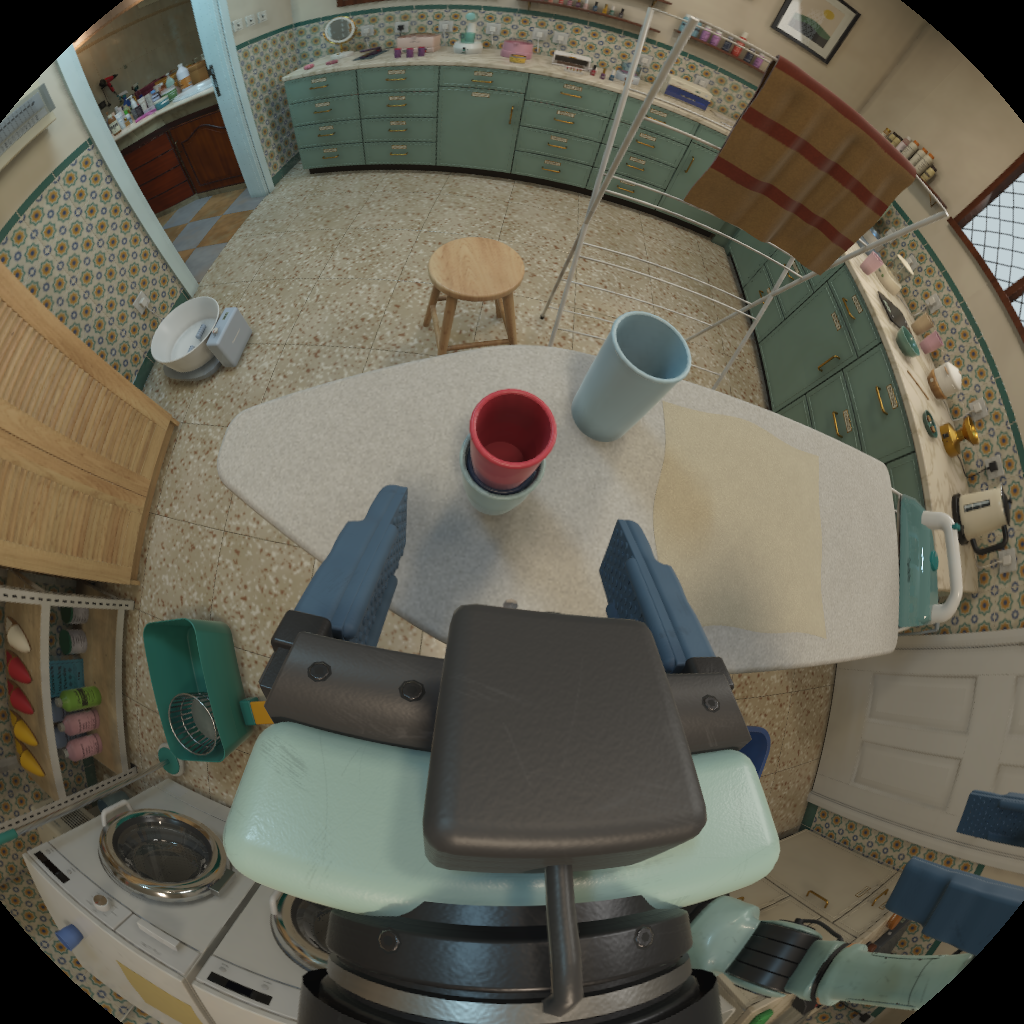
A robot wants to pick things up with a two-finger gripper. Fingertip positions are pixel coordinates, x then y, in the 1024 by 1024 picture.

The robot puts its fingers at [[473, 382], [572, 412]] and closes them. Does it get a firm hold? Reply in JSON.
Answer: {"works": false, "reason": "slips"}

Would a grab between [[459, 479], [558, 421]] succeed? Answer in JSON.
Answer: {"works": true}

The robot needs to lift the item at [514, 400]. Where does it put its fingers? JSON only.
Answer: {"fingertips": [[454, 431], [559, 464]]}

